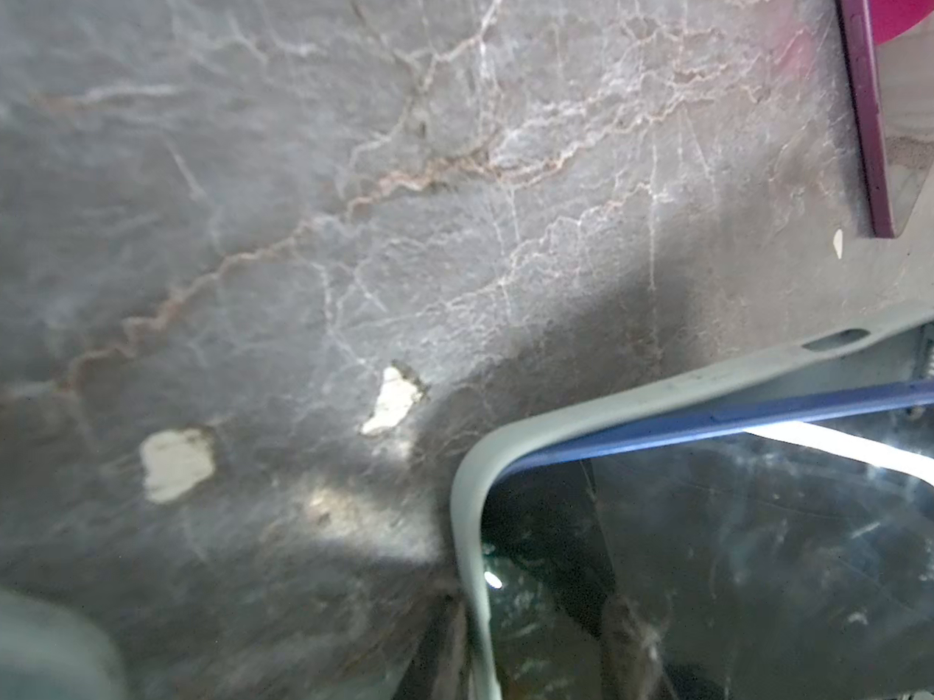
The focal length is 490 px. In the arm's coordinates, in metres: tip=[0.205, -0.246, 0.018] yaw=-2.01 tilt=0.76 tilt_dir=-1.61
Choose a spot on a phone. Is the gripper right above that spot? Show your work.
Phone: at (788, 528)
Where the gripper would land: (533, 619)
Offset right in the image ~ 0.038 m
Offset up in the image ~ 0.017 m
Image right, in the arm's axes = (cos(yaw), sin(yaw)) = (cos(-2.01), sin(-2.01)) = (-0.425, -0.905)
Image up, in the arm's axes = (-sin(yaw), cos(yaw)) = (0.905, -0.425)
Move = offset right * image right + offset up * image up = 0.038 * (-0.425, -0.905) + 0.017 * (0.905, -0.425) = (-0.001, -0.042) m
New position = tip + move = (0.205, -0.246) + (-0.001, -0.042) = (0.204, -0.288) m
Length of the move = sqrt((-0.001)**2 + (-0.042)**2) = 0.042 m
Lined up (within 0.02 m)? 0.042 >= 0.02, so no
